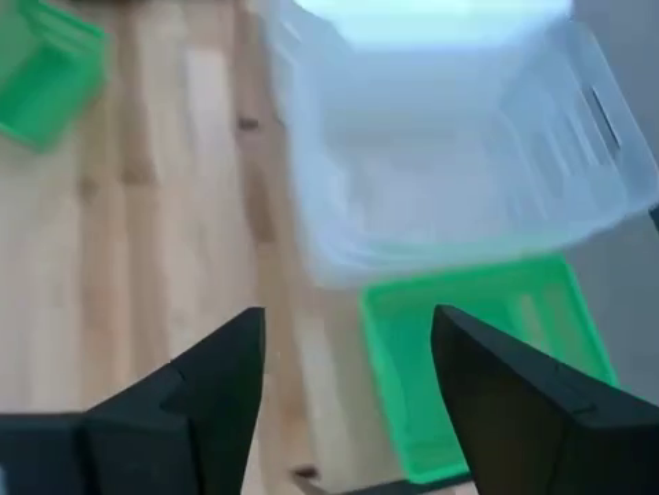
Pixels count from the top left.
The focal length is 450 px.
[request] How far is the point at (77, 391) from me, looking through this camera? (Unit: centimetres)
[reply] 38.7 centimetres
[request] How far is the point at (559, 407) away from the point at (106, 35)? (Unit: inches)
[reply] 23.8 inches
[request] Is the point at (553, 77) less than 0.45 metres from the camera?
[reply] yes
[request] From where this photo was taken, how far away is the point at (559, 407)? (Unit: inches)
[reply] 2.5 inches
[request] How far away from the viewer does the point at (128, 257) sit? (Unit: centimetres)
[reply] 43.5 centimetres
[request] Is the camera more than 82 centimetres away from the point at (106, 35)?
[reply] no
